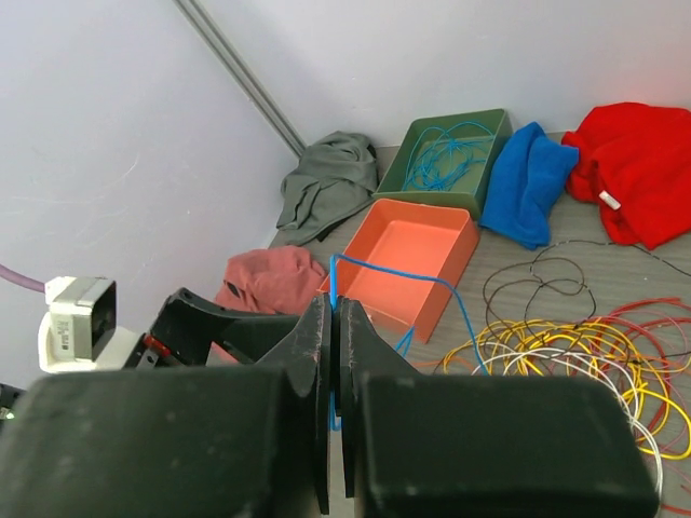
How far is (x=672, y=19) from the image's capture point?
49.6 centimetres

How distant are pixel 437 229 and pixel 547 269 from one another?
7.43 inches

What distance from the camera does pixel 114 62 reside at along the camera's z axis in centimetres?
70.8

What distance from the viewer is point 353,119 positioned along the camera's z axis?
2.902ft

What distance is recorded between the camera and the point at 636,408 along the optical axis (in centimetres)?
40.9

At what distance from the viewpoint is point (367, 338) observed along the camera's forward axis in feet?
0.336

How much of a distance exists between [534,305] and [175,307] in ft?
1.430

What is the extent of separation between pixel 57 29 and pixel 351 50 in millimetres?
462

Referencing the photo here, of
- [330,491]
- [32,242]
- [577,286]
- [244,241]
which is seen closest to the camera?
[330,491]

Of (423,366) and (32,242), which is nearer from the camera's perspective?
(423,366)

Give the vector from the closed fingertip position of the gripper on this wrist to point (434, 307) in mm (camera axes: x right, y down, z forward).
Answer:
(124, 49, 436)

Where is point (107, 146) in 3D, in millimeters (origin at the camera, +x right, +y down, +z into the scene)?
(-408, -191, 713)

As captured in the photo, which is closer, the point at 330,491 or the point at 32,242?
the point at 330,491

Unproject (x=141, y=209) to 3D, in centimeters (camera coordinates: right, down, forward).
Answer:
(-37.5, -8.9, 76.9)

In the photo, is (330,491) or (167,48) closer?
(330,491)

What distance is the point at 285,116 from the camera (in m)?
0.971

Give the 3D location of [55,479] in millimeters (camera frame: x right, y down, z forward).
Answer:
(-20, 15, 29)

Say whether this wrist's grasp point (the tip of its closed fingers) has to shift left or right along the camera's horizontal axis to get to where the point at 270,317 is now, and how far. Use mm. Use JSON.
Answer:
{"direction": "left", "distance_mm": 60}

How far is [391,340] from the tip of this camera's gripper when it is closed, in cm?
49.3

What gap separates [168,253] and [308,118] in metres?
0.419

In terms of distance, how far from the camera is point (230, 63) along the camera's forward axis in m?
0.855

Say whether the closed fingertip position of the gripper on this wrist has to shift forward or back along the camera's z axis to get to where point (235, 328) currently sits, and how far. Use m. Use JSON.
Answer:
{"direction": "forward", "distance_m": 0.192}

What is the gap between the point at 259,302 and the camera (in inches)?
28.19

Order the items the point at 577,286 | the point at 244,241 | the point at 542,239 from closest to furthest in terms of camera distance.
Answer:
the point at 577,286
the point at 542,239
the point at 244,241

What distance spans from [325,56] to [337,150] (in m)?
0.181

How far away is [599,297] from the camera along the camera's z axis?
0.511 metres
